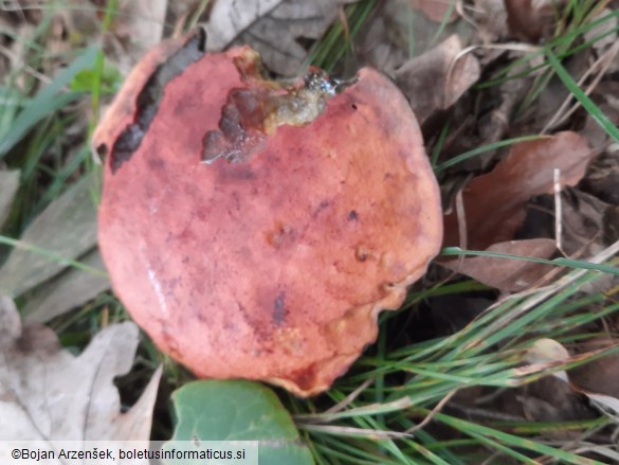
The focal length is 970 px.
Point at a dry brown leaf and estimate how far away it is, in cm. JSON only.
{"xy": [516, 188], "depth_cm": 28.0}
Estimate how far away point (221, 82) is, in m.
0.249
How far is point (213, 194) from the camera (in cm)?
24.3
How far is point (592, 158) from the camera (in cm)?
27.7
